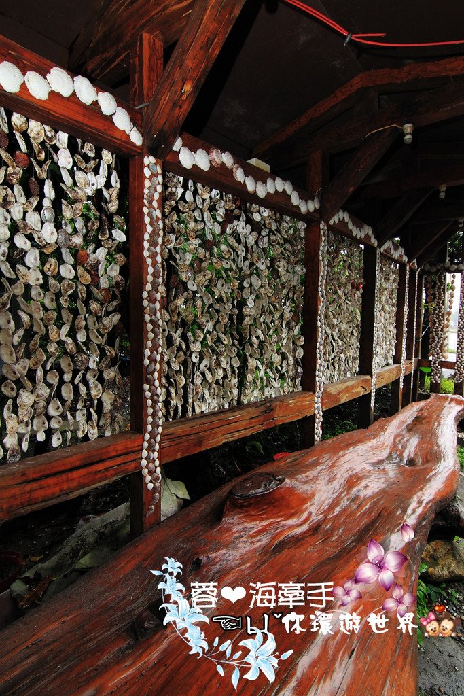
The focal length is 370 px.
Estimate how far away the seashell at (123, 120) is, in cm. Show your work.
Edge pixels: (112, 115), (132, 127)
Real span ≈ 11.5 cm
Span in pixels = √((132 - 112)² + (127 - 115)²) = 23 px
Depth = focal length × real span / span in pixels = 370 × 11.5 / 23 = 185.0 cm
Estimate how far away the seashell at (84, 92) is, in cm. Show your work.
Edge pixels: (75, 77), (95, 101)
Real span ≈ 14.1 cm
Span in pixels = √((95 - 75)² + (101 - 77)²) = 31 px
Depth = focal length × real span / span in pixels = 370 × 14.1 / 31 = 168.3 cm
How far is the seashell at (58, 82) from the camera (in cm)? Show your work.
Edge pixels: (47, 74), (74, 91)
Real span ≈ 13.3 cm
Span in pixels = √((74 - 47)² + (91 - 74)²) = 32 px
Depth = focal length × real span / span in pixels = 370 × 13.3 / 32 = 153.8 cm
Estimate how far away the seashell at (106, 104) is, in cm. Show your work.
Edge pixels: (107, 92), (107, 115)
Real span ≈ 11.0 cm
Span in pixels = 115 - 92 = 23 px
Depth = focal length × real span / span in pixels = 370 × 11.0 / 23 = 177.0 cm
